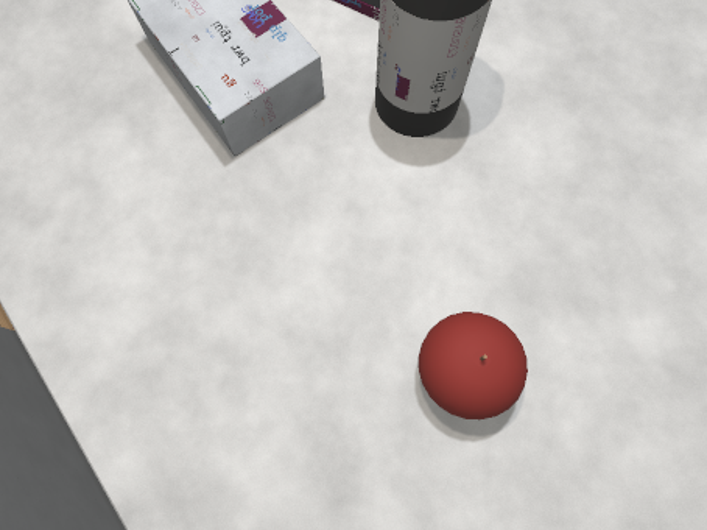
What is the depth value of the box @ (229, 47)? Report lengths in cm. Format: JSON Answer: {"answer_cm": 45.6}
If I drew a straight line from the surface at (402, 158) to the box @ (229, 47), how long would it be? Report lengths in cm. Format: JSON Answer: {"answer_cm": 17.5}
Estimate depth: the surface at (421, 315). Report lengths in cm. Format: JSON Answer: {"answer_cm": 45.7}
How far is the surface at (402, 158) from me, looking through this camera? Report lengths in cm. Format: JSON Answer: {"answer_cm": 49.6}
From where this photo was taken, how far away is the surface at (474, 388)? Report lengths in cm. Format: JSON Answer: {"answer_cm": 37.7}
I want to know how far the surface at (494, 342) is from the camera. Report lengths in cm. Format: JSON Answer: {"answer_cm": 38.3}
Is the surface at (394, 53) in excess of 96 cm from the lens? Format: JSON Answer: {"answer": false}
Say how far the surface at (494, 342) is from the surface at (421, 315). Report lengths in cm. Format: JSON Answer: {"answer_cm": 8.4}
